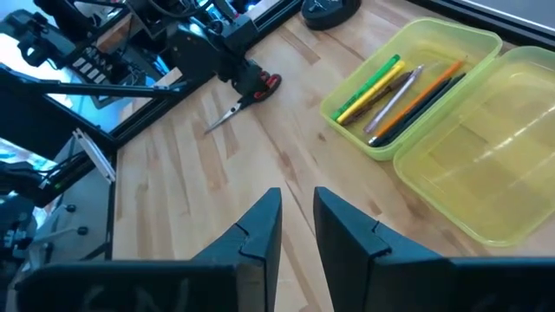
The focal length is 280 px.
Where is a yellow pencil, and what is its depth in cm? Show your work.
Position in the image: (400, 65)
Edges: (338, 122), (403, 62)
Apparent size = sqrt((403 - 338)^2 + (122 - 62)^2) = 88 px
Physical size ≈ 13.5 cm
Depth = focal length * physical size / apparent size = 280 * 13.5 / 88 = 43.0 cm
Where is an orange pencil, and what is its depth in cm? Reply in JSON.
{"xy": [457, 65], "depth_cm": 38.5}
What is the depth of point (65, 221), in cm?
233.9
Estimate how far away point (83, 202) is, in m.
2.362
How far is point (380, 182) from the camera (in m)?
0.360
